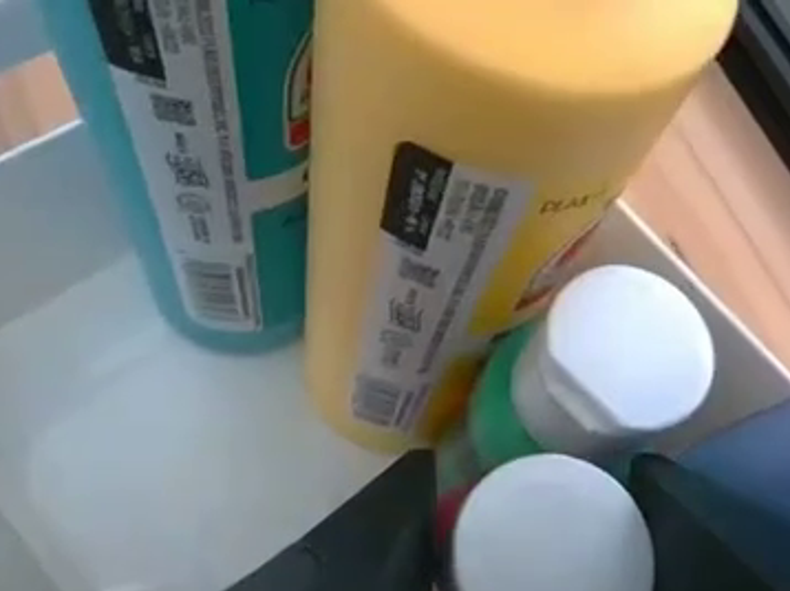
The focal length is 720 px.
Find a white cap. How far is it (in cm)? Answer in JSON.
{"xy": [616, 367], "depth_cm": 9.9}
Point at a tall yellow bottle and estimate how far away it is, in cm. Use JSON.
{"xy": [497, 102], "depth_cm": 7.3}
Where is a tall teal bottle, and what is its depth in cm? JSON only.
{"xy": [184, 67], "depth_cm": 10.0}
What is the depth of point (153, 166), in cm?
12.0
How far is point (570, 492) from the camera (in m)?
0.091
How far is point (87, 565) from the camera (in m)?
0.170
